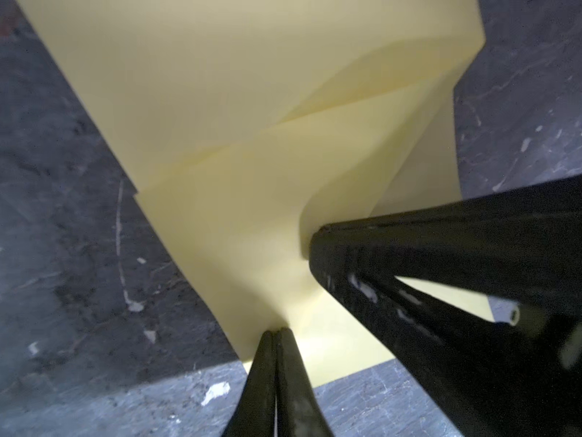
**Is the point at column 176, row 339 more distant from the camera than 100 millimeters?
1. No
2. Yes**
1.

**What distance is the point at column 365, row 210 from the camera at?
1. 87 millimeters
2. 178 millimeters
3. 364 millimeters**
1.

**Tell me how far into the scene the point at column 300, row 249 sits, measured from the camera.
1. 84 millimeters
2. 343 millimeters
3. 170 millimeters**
1.

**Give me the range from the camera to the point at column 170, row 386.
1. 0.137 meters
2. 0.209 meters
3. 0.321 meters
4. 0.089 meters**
4.

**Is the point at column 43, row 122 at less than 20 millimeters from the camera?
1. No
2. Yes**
1.

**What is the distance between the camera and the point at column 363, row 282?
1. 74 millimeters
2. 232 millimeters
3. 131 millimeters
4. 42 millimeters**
1.

